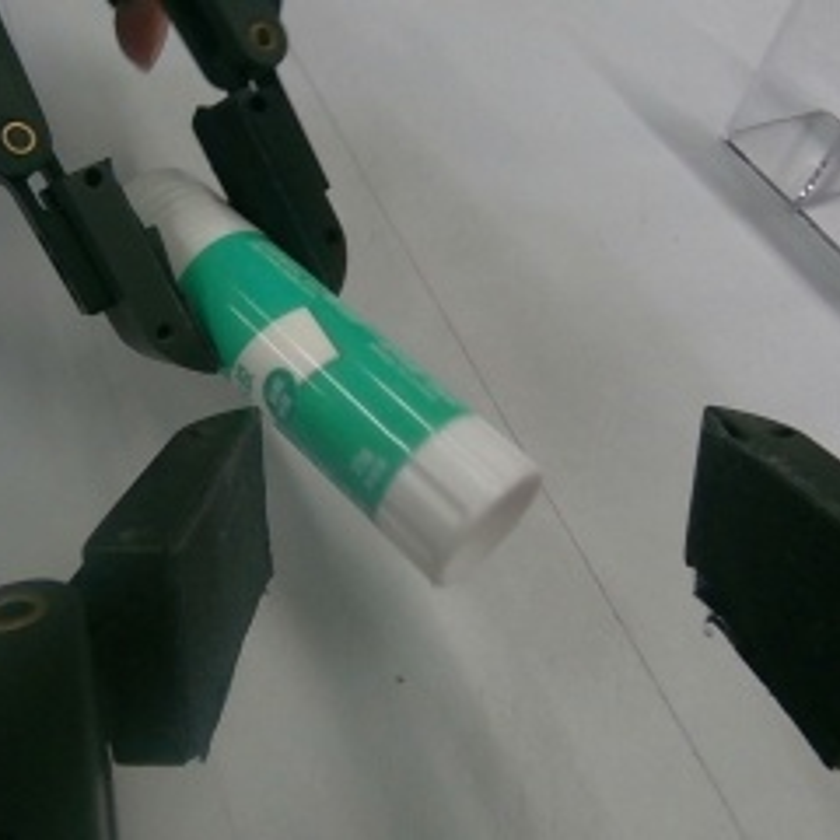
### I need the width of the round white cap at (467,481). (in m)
0.024 meters wide.

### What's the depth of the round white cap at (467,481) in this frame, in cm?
That's 11.5 centimeters.

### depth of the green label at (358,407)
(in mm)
That's 120 millimeters.

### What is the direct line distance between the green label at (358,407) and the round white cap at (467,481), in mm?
Roughly 21 millimeters in a straight line.

